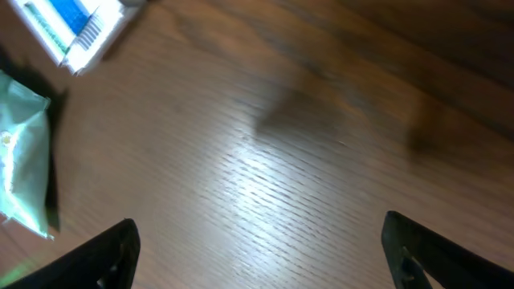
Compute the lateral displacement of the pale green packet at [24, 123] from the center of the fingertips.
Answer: Left by 14.7 cm
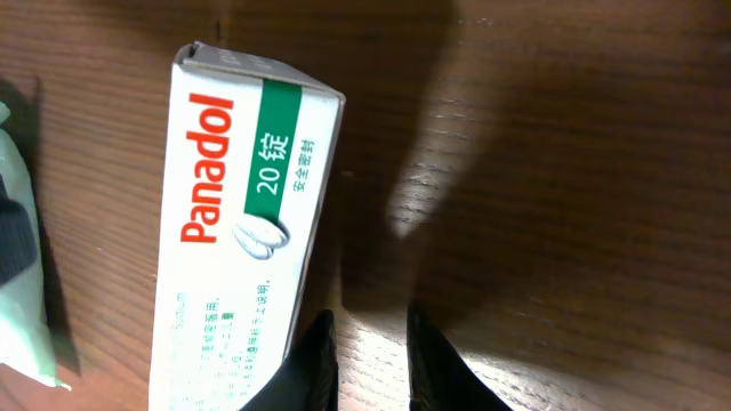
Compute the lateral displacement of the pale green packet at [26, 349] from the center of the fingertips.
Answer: Left by 14.3 cm
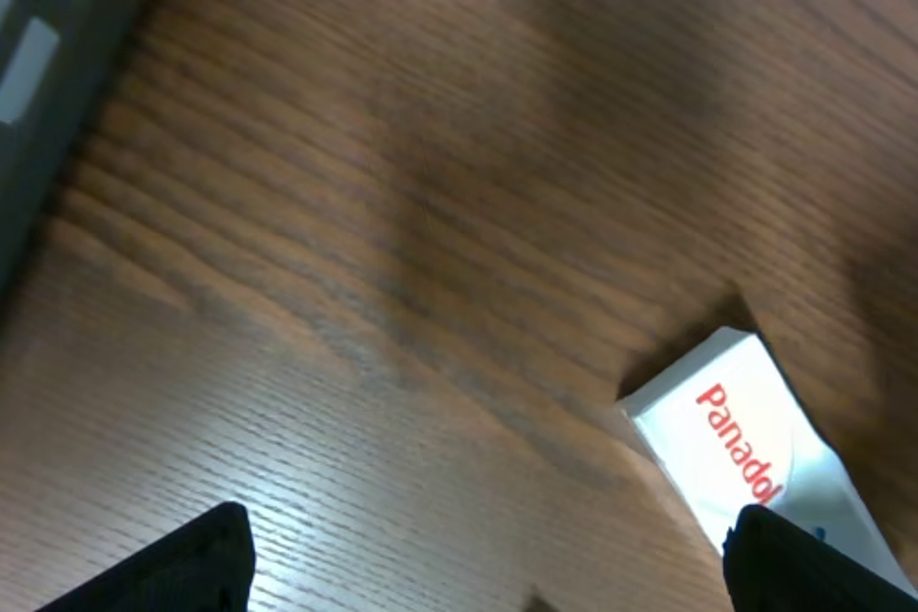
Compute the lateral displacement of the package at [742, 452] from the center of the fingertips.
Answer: Right by 8.7 cm
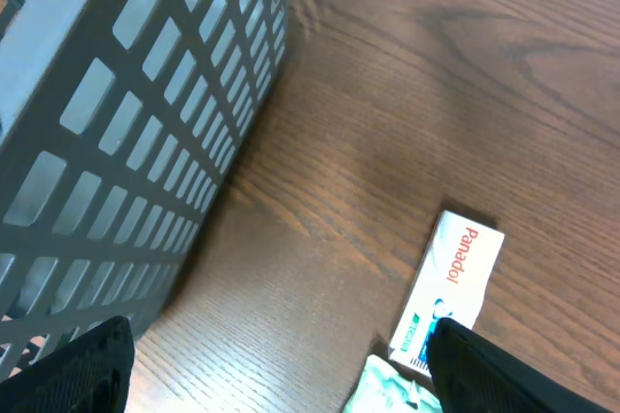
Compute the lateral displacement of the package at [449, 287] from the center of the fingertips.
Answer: Right by 13.7 cm
